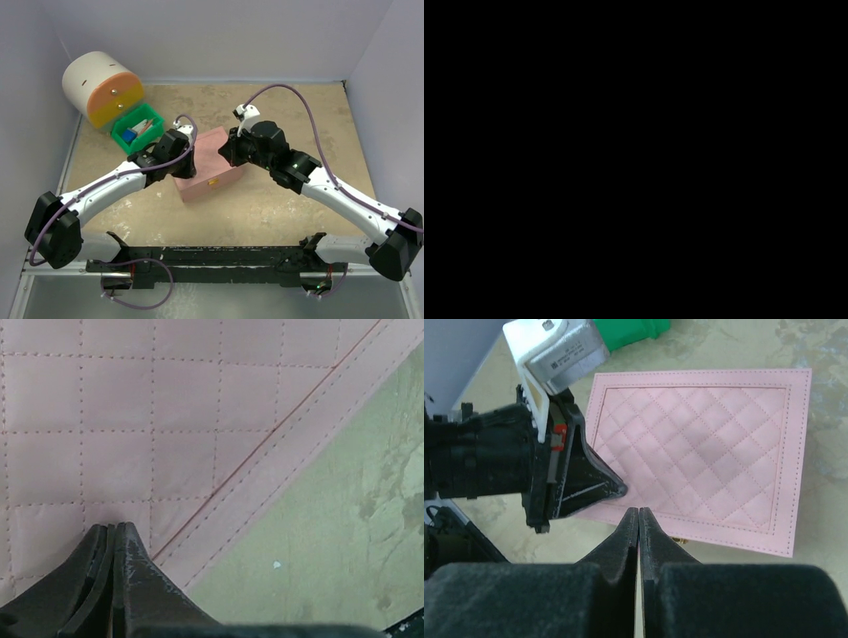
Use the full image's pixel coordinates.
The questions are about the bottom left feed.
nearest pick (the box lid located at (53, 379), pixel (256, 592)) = the box lid located at (53, 379)
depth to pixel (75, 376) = 133 millimeters
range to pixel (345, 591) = 352 millimeters
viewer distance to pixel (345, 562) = 345 millimeters
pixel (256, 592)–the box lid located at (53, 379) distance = 227 millimeters
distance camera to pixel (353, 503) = 337 millimeters
